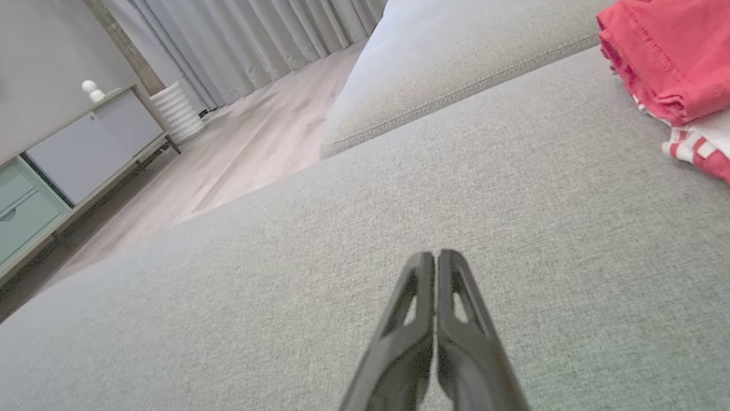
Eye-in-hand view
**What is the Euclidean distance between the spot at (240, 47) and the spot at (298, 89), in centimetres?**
Best guess: 109.3cm.

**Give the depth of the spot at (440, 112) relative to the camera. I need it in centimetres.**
Its depth is about 45.4cm.

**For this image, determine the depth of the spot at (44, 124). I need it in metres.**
The camera is 2.808m from the spot at (44, 124).

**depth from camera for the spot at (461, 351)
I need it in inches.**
Maybe 2.8in.

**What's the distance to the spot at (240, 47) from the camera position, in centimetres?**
Close to 391.1cm.

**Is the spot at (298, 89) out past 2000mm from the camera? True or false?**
true

